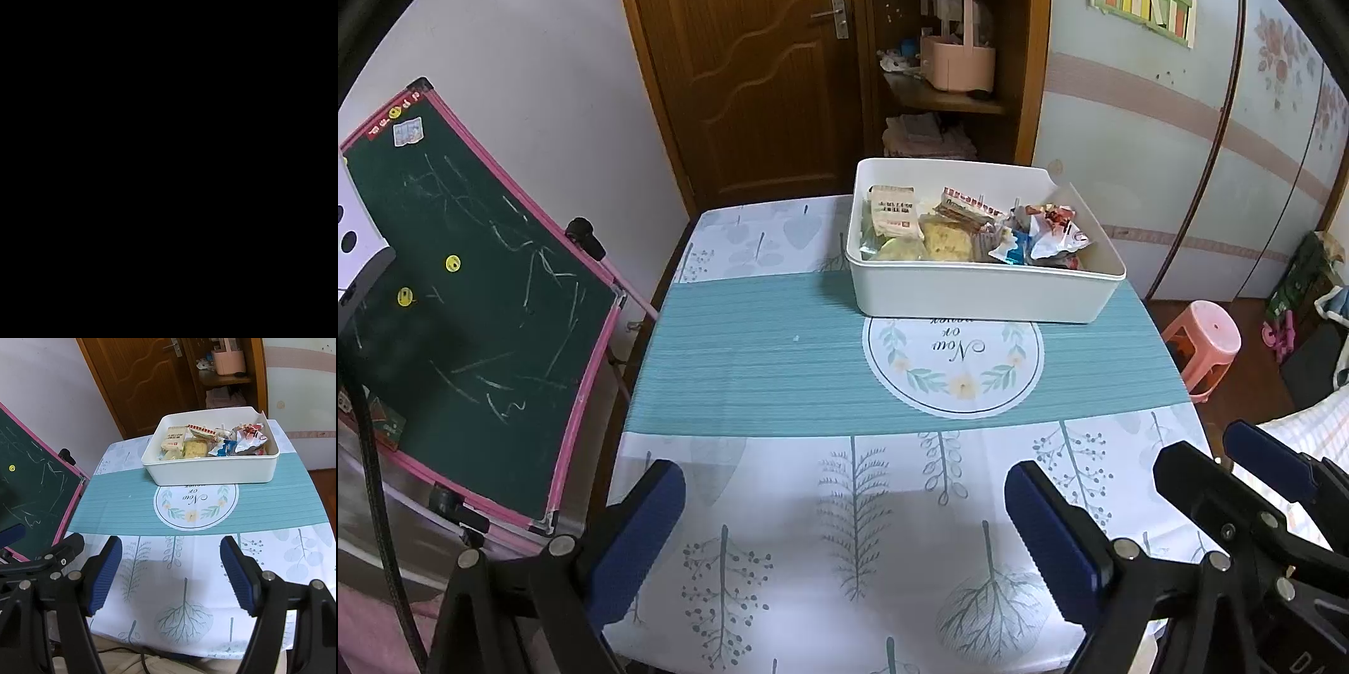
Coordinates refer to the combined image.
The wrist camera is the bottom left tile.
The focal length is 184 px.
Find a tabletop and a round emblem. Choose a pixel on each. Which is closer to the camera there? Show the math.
Tabletop: at (121, 499), depth ~ 49.1 cm
Round emblem: at (196, 504), depth ~ 41.0 cm
Depths: 41.0 < 49.1
Answer: round emblem
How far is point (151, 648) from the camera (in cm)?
22.6
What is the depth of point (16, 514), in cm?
54.0
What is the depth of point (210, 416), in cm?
53.4
